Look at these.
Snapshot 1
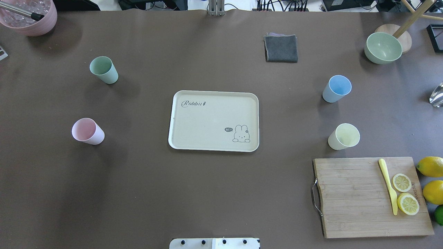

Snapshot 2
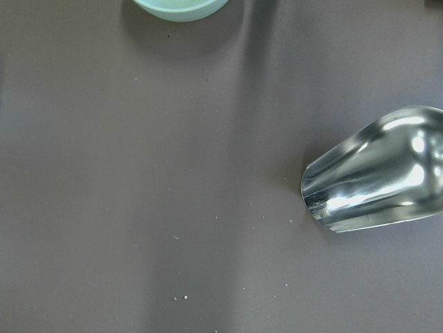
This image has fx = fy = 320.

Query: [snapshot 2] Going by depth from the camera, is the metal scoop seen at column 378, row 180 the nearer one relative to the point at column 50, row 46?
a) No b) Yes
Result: b
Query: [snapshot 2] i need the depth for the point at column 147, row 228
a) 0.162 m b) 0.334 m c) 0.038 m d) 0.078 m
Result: b
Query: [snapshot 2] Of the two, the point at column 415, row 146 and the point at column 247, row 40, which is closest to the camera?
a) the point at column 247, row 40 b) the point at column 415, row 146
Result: b
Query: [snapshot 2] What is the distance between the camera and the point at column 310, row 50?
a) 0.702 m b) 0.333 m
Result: b
